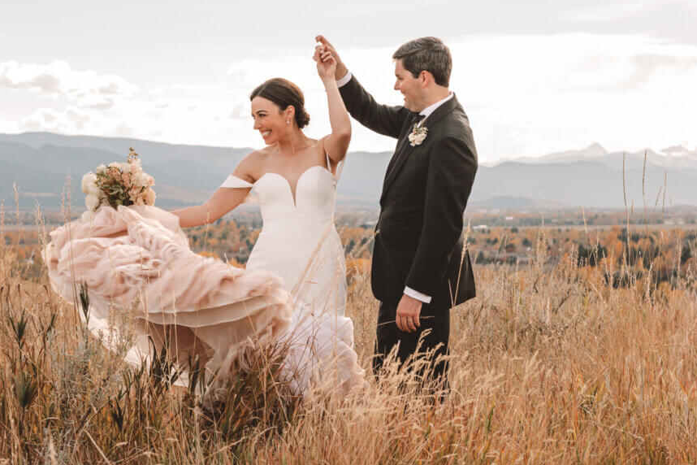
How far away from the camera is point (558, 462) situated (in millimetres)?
2558

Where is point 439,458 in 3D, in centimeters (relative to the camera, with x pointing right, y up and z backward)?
(35, -88, -240)

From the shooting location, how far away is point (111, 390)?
7.98 ft

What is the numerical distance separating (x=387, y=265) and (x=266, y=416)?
4.01 feet

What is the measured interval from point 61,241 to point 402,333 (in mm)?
1844

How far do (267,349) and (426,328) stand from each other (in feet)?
3.64

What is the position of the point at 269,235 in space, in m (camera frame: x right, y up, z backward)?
(-0.52, -0.02, -4.14)

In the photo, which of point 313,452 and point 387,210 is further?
point 387,210

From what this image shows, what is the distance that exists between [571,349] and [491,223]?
58.1 m

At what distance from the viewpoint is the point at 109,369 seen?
2.60 metres

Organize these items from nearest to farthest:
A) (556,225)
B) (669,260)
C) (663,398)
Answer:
(663,398) < (669,260) < (556,225)

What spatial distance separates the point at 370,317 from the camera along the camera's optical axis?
4.26 m

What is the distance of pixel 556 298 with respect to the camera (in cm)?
566

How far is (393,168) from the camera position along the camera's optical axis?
355cm

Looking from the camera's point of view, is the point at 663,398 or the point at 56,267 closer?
the point at 56,267

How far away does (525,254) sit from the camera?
642 centimetres

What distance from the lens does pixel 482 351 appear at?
4507 mm

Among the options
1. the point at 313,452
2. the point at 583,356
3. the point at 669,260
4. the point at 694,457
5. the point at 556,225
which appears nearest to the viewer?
the point at 313,452

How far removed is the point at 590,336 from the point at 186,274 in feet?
10.8

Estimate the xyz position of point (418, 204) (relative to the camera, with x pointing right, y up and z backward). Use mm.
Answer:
(390, 155, -3439)

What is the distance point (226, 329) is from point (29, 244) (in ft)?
9.71

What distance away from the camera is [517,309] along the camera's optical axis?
500 cm
